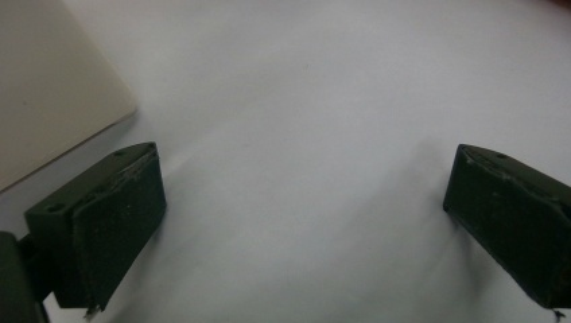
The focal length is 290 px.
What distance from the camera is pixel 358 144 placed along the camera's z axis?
0.355 ft

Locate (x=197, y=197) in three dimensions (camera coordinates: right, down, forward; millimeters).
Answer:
(-30, 12, 98)

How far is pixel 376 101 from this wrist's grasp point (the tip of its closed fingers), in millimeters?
37

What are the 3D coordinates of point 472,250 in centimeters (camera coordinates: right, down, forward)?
(6.0, 2.9, 9.3)

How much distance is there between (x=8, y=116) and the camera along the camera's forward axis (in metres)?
0.107

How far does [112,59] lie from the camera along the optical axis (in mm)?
119

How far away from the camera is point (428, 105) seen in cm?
11.6

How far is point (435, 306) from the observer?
8.8 centimetres

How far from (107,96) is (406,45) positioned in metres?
0.126

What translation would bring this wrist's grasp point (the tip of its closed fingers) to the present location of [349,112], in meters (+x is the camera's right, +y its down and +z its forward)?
(0.015, -0.021, 0.002)

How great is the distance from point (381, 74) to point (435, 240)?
0.068m

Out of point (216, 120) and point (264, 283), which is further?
point (216, 120)

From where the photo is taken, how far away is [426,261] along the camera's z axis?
0.093m

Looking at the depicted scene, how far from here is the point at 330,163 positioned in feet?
0.344

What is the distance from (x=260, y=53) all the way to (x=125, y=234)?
0.088m

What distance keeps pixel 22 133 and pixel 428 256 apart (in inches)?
5.81

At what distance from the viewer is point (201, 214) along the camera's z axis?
9.6 cm

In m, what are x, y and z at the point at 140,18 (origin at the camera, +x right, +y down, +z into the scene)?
(-0.064, -0.064, 0.129)

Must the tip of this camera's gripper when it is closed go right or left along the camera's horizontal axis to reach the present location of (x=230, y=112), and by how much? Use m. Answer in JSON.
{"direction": "left", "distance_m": 0.031}

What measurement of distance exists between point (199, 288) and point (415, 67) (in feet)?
0.387

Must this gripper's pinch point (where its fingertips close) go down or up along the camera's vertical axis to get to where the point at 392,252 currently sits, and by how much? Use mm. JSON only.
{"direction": "down", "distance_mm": 27}

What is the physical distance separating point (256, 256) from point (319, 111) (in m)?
0.058

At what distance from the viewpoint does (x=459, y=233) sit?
0.096 metres

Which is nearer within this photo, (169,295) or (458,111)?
(169,295)
